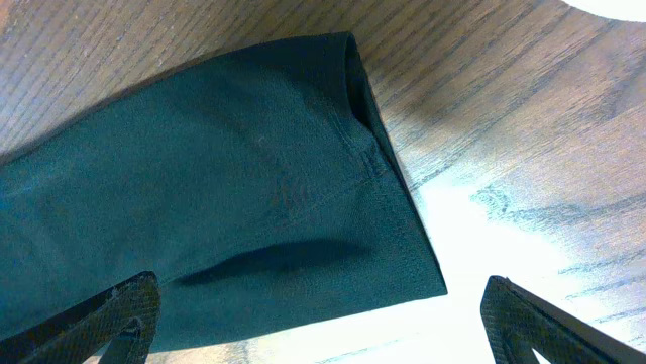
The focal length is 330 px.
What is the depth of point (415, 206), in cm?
14.5
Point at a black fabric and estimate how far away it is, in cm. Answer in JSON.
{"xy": [220, 185], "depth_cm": 15.9}
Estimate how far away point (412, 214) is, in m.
0.145
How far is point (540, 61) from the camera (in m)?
0.118
